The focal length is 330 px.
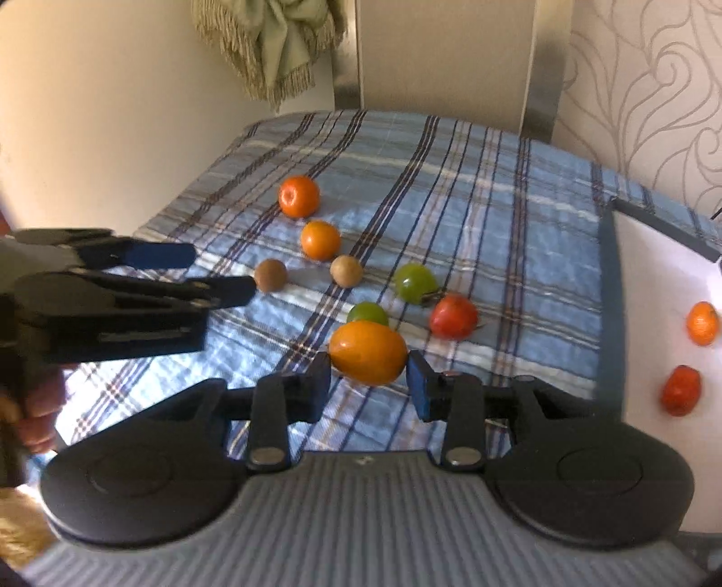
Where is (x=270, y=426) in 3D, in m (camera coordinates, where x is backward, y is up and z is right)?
(-0.066, -0.033, -0.021)

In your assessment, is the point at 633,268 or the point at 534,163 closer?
the point at 633,268

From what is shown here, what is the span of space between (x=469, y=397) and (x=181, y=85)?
0.582m

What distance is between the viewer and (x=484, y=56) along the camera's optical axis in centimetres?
40.4

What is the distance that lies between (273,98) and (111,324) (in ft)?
1.644

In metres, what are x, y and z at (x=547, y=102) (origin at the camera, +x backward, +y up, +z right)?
(-0.399, 0.262, 0.270)

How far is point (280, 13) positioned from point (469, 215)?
0.417m

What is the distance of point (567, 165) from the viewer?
35.7 centimetres

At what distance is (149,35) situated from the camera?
0.318 m

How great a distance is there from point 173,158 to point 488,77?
1.731 ft

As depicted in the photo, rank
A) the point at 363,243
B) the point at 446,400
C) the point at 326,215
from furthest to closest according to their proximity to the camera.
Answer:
the point at 326,215
the point at 363,243
the point at 446,400

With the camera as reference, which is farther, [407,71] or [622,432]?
[407,71]

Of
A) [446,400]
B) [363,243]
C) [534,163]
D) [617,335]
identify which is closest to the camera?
[446,400]

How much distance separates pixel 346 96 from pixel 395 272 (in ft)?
1.424

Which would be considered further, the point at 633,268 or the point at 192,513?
the point at 633,268

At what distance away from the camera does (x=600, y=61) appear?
34.6cm

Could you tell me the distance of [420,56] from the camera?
0.447 meters

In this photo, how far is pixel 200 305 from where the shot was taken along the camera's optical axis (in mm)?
132

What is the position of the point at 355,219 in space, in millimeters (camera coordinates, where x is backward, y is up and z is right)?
(-302, 53, -10)

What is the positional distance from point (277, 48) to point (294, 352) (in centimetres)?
45.7

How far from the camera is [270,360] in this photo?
20.0 centimetres

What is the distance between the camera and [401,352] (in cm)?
13.9

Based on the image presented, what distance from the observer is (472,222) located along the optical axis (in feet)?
0.969
